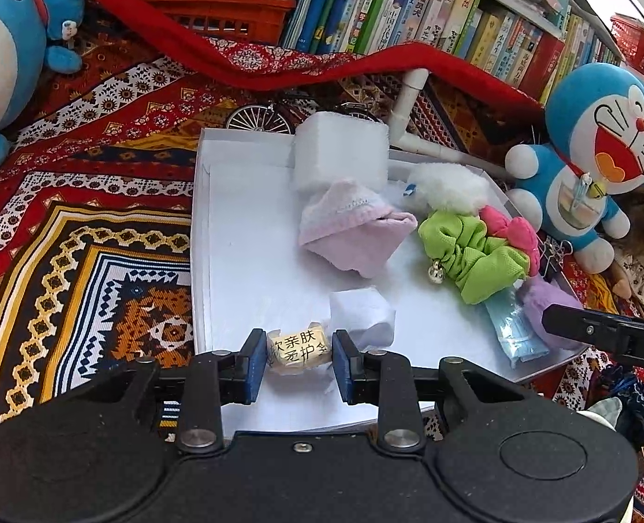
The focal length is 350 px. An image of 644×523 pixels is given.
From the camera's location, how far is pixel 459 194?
0.804ft

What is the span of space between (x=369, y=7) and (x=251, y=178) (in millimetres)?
239

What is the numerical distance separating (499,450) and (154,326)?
0.167 m

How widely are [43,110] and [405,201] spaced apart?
36.2cm

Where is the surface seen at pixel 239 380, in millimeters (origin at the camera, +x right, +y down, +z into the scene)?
(-25, 36, 100)

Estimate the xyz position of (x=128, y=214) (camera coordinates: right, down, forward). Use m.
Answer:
(-0.131, -0.032, 0.210)

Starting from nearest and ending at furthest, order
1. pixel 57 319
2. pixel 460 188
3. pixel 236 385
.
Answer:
pixel 236 385 < pixel 57 319 < pixel 460 188

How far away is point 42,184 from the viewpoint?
0.667ft

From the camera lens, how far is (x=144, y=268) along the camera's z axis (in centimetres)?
18.8

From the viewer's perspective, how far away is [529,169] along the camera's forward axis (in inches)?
12.63

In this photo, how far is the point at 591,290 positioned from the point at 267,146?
40.5 centimetres

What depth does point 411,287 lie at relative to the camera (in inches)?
9.51

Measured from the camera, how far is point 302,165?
249 millimetres

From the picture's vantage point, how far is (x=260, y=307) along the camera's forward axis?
194 mm

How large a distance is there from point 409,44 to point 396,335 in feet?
0.979

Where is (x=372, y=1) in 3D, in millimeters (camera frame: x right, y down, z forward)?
(59, -280, 295)

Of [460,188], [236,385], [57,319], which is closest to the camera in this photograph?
[236,385]

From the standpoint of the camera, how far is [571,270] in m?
0.346

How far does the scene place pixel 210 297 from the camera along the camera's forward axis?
0.187 meters

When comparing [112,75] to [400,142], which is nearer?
[112,75]

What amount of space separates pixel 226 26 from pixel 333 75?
4.59 inches

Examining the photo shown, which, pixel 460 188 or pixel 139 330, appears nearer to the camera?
pixel 139 330
